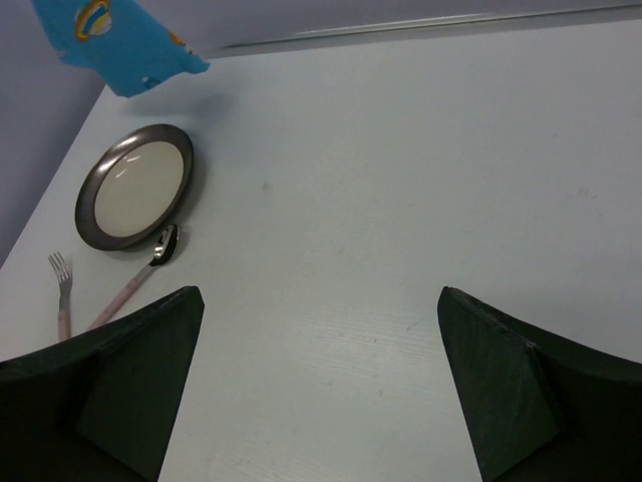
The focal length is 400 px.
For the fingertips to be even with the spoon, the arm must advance 26.0 cm.
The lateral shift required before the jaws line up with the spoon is 20.7 cm to the left.
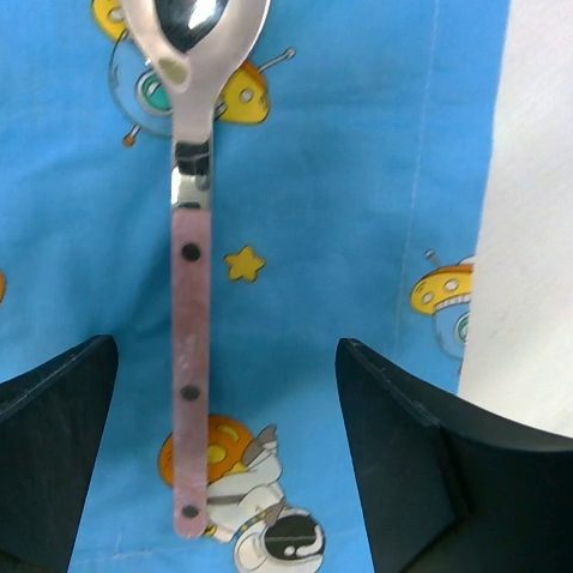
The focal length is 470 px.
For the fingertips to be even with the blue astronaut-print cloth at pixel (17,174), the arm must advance 2.4 cm.
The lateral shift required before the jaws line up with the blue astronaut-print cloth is 5.6 cm to the left.
